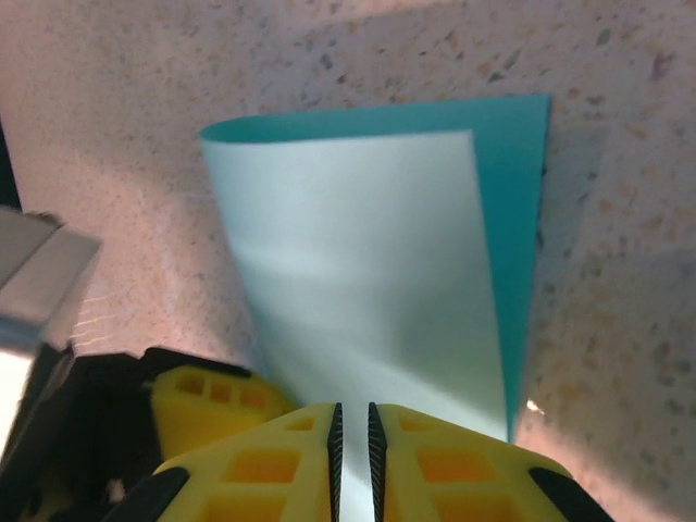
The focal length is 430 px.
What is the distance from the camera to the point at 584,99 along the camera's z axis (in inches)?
2.85

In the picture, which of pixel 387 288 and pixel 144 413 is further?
pixel 144 413

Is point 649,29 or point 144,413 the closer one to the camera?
point 649,29

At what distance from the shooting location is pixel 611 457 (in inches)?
3.25

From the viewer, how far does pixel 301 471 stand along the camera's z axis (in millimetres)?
62

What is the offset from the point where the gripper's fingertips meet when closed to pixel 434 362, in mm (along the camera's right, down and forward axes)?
(21, -9, 17)

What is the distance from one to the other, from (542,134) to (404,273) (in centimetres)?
4.5

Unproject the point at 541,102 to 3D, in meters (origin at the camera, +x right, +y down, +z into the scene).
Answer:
(0.035, -0.030, 0.077)

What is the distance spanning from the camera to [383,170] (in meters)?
0.101

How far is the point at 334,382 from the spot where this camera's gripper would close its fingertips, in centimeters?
5.2

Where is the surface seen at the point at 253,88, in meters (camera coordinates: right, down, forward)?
(-0.031, -0.058, 0.139)

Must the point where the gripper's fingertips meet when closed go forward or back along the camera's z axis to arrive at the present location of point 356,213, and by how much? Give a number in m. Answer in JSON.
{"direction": "forward", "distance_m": 0.018}

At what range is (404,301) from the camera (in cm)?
11.1

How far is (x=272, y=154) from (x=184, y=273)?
0.116m

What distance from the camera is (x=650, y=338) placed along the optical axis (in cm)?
7.3

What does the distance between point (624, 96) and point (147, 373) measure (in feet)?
0.495

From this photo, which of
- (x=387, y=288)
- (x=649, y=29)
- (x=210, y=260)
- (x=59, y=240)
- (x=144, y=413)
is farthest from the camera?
(x=210, y=260)

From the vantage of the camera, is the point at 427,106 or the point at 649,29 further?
the point at 427,106

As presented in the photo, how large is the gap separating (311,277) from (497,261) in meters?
0.063

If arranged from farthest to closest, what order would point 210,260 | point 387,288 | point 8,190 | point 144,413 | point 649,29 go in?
point 8,190
point 210,260
point 144,413
point 387,288
point 649,29

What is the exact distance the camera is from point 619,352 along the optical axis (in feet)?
0.254

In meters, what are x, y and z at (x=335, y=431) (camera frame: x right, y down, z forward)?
(-0.003, 0.031, 0.079)

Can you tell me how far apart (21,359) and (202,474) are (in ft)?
0.136

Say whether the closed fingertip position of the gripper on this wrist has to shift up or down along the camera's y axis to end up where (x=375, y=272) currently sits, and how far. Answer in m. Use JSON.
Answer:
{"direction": "up", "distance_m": 0.033}

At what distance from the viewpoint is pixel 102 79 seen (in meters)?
0.239

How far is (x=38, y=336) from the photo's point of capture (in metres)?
0.074
